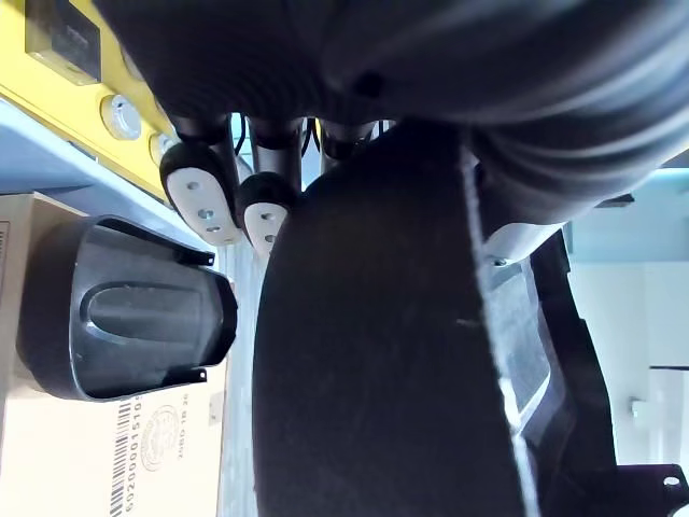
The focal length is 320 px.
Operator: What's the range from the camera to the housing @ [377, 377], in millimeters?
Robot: 64
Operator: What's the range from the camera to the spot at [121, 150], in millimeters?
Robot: 684
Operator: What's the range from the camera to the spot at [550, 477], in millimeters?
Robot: 169
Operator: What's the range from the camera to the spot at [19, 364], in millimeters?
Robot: 202
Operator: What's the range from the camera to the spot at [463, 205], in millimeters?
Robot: 61
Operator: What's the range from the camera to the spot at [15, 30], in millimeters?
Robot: 472
